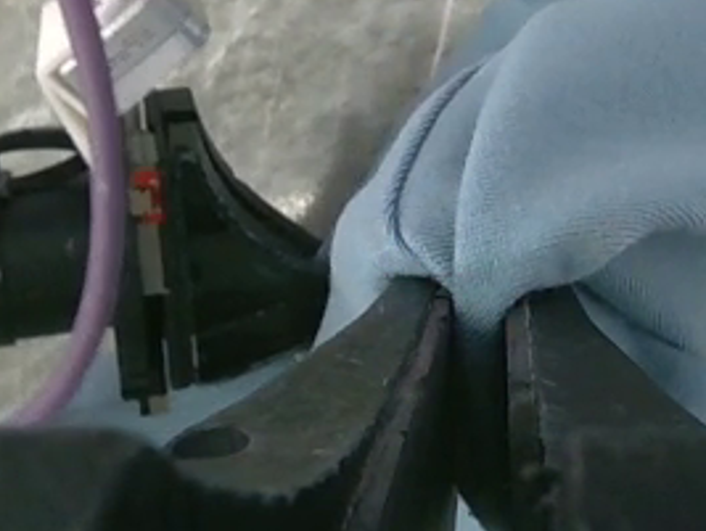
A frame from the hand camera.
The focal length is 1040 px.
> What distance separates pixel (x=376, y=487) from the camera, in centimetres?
8.2
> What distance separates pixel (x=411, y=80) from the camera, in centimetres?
43.9
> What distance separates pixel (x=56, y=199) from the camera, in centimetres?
36.4
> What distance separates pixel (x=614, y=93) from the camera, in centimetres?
14.3
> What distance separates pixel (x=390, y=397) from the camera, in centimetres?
9.0
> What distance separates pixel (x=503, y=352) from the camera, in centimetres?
11.9
